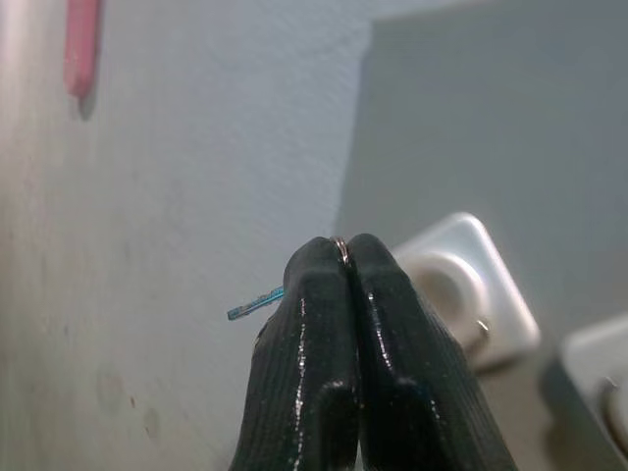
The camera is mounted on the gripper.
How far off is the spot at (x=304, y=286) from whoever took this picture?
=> 70 millimetres.
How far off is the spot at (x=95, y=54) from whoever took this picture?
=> 381 millimetres.
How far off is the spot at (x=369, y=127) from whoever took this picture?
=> 146 millimetres.
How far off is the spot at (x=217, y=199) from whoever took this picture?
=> 222 millimetres.
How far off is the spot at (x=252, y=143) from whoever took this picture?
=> 197 millimetres.
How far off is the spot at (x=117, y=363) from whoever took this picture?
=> 353 millimetres.
